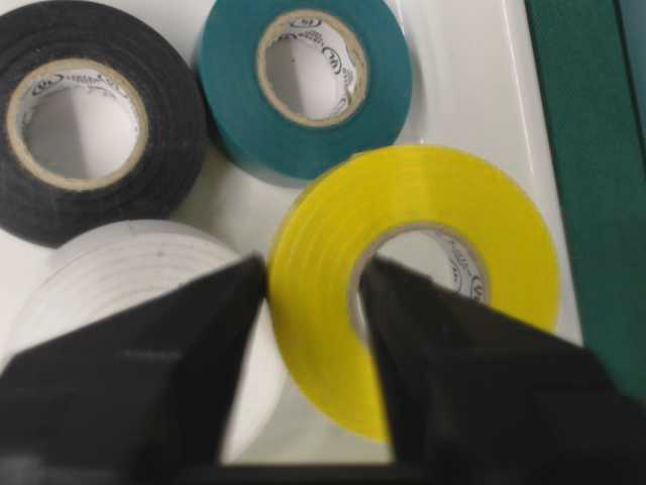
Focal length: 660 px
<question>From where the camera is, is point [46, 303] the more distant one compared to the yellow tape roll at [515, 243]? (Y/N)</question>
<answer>Y.</answer>
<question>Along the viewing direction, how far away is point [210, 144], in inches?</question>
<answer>8.4 in.</answer>
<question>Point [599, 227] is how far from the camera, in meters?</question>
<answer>0.275 m.</answer>
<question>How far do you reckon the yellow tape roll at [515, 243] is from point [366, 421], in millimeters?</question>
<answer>52 mm.</answer>
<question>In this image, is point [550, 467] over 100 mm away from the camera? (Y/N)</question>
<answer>N.</answer>
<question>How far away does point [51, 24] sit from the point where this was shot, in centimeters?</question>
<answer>18.5 cm.</answer>
